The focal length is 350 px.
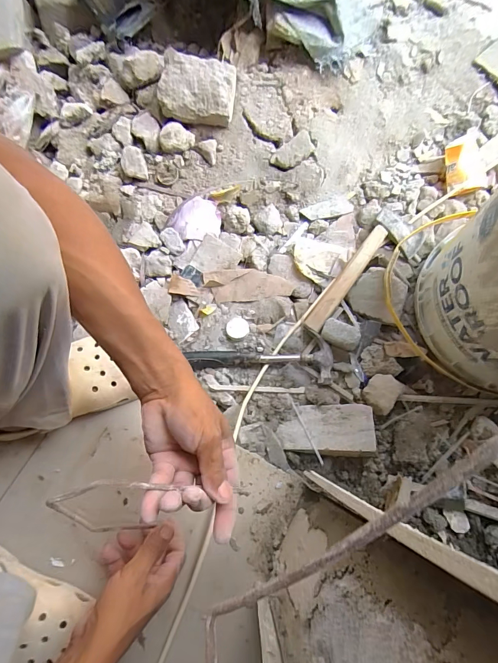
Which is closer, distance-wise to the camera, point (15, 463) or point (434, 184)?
point (15, 463)

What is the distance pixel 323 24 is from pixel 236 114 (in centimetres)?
23.0

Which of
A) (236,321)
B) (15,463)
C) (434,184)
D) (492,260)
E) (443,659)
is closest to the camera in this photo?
(443,659)

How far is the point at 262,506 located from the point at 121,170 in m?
0.683

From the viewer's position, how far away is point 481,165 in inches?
26.20

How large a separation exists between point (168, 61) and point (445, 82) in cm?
58.8

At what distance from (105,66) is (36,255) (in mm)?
787

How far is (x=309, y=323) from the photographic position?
2.037ft

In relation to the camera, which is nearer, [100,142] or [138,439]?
[138,439]

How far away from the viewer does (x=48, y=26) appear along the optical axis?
0.767 meters

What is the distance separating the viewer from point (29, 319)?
7.80 inches

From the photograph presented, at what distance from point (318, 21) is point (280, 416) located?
754 mm

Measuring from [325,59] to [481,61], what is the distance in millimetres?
356

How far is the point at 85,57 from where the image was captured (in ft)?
2.393

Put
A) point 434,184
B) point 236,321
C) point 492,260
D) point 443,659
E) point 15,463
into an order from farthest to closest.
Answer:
1. point 434,184
2. point 236,321
3. point 15,463
4. point 492,260
5. point 443,659

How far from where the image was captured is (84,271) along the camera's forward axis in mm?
309

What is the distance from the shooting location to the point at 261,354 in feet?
2.014

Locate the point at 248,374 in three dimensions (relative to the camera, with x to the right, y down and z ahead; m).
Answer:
(-0.001, 0.077, 0.611)

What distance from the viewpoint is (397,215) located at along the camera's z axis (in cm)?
66.9

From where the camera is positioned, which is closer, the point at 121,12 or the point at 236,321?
the point at 236,321

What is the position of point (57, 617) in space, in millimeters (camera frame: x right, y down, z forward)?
(-225, 337, 398)

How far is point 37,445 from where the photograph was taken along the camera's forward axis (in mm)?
513

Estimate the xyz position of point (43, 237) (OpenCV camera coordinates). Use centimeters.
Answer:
(-11.0, -5.0, 18.9)
